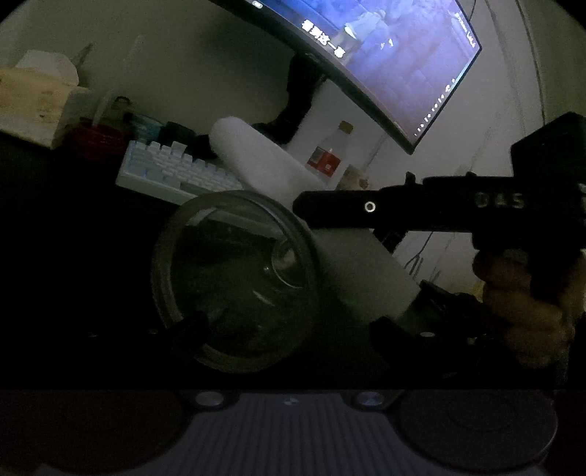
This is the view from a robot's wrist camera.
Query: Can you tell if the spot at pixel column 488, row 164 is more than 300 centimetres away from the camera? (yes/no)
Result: No.
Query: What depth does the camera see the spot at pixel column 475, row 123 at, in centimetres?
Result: 93.3 centimetres.
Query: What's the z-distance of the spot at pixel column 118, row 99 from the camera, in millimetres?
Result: 389 millimetres.
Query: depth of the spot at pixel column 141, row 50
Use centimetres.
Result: 36.2 centimetres.
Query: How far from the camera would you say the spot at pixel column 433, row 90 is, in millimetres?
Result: 447 millimetres.
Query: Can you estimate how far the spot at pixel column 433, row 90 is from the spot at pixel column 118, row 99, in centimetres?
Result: 62.6 centimetres.
